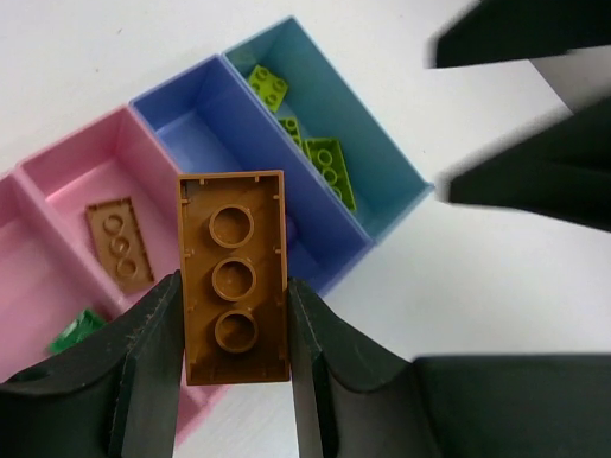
Approaching the green brick located at (x=323, y=151) to sweep it over to the orange brick located at (x=231, y=214): come at it from the left or right, in camera terms?
right
To focus on the orange brick located at (x=231, y=214) instead of the green brick located at (x=323, y=151), should a photographer set the lens farther or nearer?
nearer
If you moved straight from the lens to each object at the same pace, which trip, to the green brick located at (x=323, y=151) or the orange brick located at (x=231, y=214), would be quicker?
the orange brick
Which object has less sideways clearance from the picture's left border, the green brick located at (x=323, y=151) or the orange brick located at (x=231, y=214)?
the orange brick
